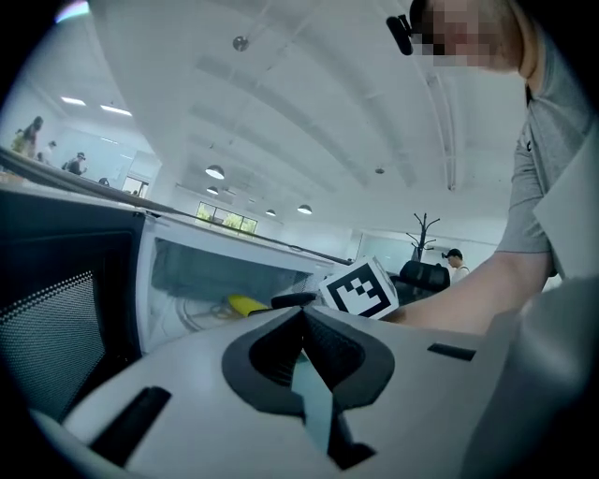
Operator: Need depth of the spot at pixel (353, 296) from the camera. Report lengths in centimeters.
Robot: 14.0 cm.
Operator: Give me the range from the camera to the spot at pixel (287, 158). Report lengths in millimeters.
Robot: 4205 mm.
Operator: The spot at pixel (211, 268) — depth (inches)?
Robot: 16.4 in.
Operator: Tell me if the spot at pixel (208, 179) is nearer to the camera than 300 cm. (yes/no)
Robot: No.
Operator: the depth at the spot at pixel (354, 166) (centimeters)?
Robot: 371.1 cm.
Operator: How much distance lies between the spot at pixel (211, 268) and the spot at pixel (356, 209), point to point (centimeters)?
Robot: 503.2 cm.
